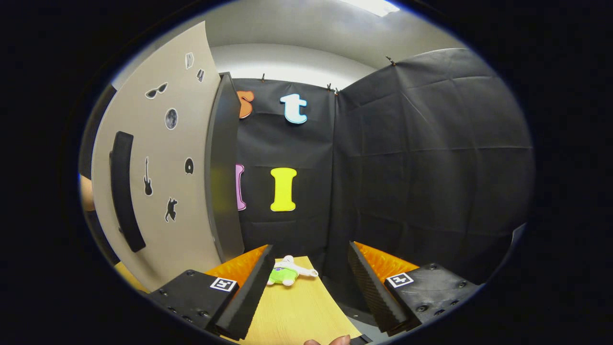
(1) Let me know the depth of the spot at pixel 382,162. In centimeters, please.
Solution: About 64.3 cm
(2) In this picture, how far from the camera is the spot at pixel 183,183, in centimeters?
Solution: About 22.3 cm
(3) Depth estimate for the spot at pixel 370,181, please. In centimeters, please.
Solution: About 70.3 cm
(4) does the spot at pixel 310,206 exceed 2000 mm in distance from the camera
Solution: No
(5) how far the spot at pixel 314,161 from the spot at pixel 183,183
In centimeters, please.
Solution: About 77.6 cm
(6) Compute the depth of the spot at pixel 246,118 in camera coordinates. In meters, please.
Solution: About 0.773 m
